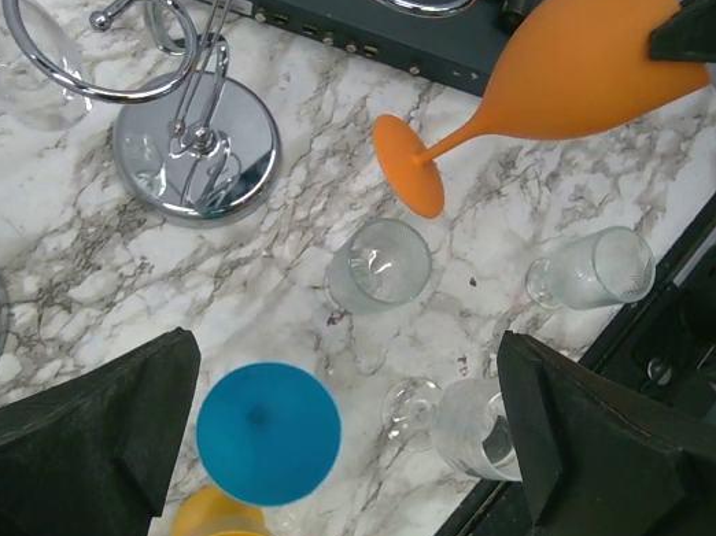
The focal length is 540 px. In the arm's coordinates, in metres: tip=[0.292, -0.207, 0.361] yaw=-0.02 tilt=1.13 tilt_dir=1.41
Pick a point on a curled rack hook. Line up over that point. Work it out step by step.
Curled rack hook: pixel (102, 19)
Spot straight below the gripper: (272, 377)
Gap right in the picture ≈ -0.073 m
Gap up in the picture ≈ 0.093 m
Picture right, in the arm's axes = (cos(yaw), sin(yaw)) = (cos(-0.02), sin(-0.02)) = (1.000, -0.020)
Picture up, in the arm's axes = (-sin(yaw), cos(yaw)) = (0.020, 1.000)
Move = gap right · picture right + gap up · picture up = -0.073 · (1.000, -0.020) + 0.093 · (0.020, 1.000) = (-0.071, 0.094) m
Target = tip + move = (0.292, -0.207) + (-0.071, 0.094) = (0.221, -0.113) m
Length of the move = √((-0.071)² + 0.094²) = 0.118 m
Lined up before moving (within 0.02 m)? 0.118 ≥ 0.02, so no
